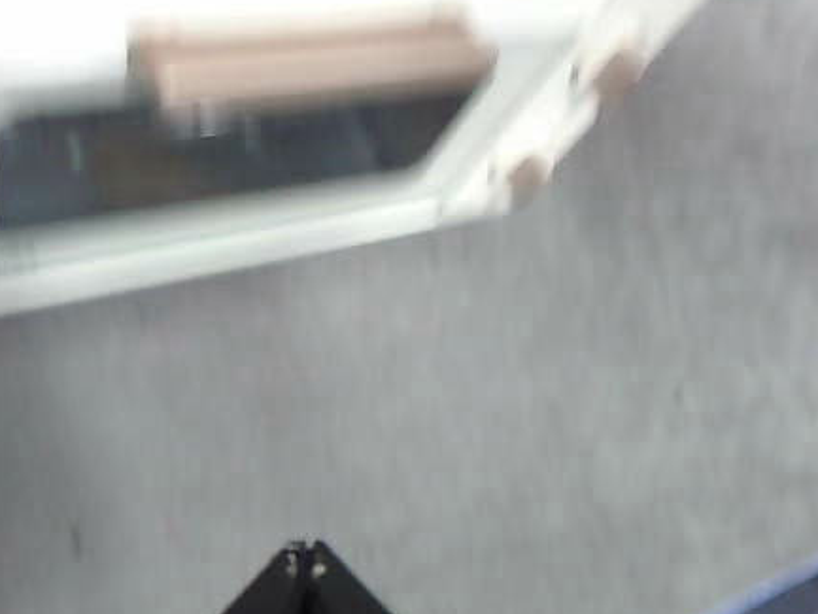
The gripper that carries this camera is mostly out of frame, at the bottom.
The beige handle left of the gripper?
yep
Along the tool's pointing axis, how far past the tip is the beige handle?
7.7 inches
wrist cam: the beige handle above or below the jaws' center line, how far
up by 2.9 inches
